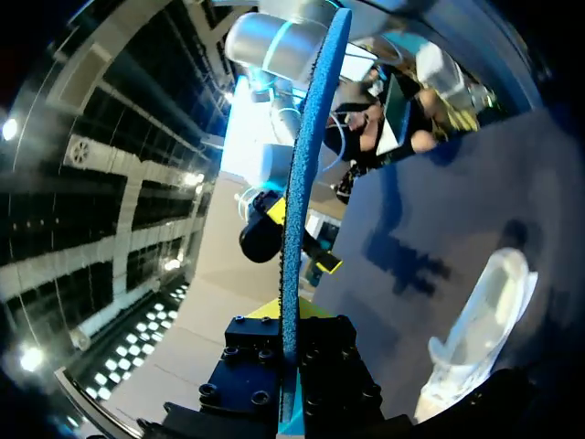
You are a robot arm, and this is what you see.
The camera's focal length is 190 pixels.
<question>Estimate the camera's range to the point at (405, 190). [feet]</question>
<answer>1.7 feet</answer>
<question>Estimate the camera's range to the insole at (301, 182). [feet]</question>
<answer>0.2 feet</answer>
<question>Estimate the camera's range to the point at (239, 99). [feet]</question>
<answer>4.8 feet</answer>
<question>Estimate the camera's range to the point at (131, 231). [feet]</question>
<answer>12.5 feet</answer>
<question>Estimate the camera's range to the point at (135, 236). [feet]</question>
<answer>13.3 feet</answer>
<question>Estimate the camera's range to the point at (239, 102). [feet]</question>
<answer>4.8 feet</answer>
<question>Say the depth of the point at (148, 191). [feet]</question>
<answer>13.6 feet</answer>
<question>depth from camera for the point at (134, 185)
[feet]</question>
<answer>11.6 feet</answer>
